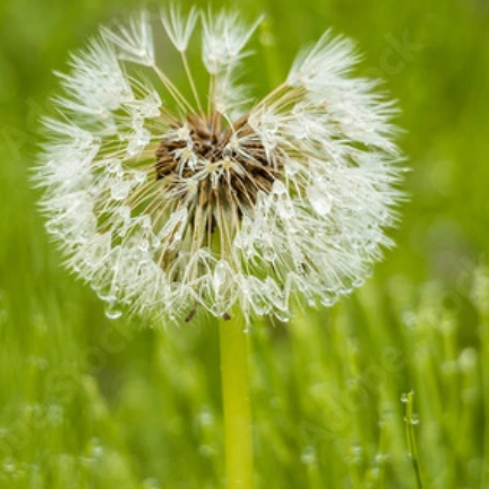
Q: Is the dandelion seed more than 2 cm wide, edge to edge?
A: yes
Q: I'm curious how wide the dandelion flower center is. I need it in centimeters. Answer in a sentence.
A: I'd estimate 1.5 cm.
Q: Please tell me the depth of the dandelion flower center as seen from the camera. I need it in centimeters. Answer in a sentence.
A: The dandelion flower center sits about 19.6 cm away.
